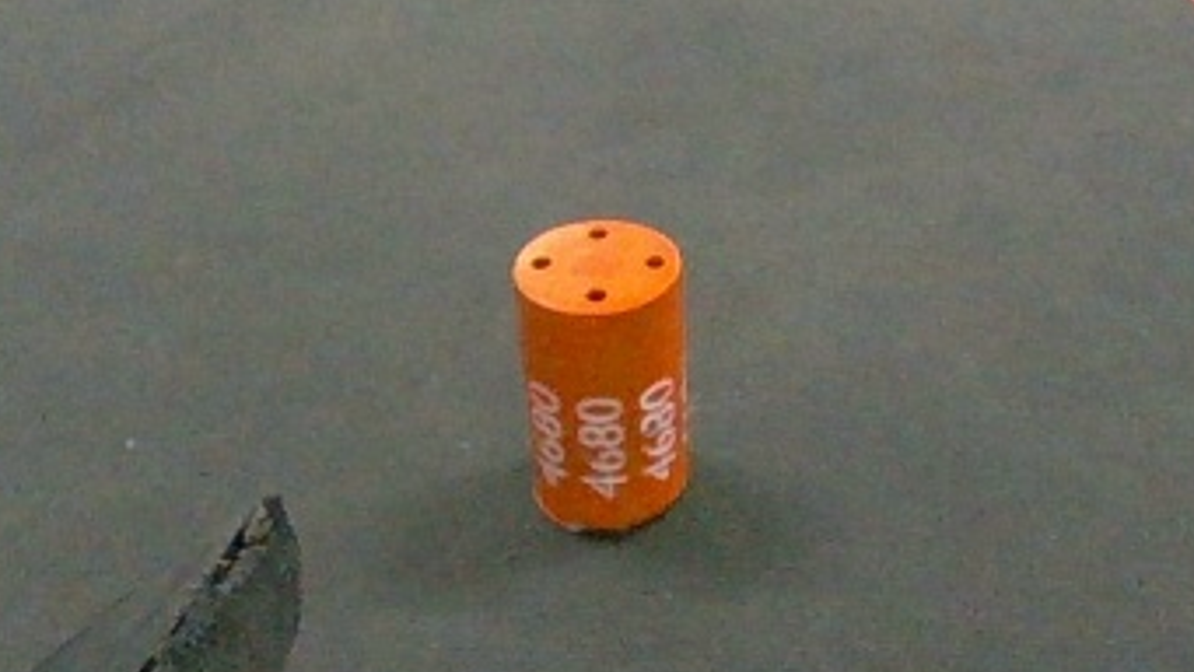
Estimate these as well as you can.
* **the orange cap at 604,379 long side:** 8.7 centimeters.
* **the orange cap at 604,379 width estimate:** 4.4 centimeters.
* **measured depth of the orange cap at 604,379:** 36.7 centimeters.
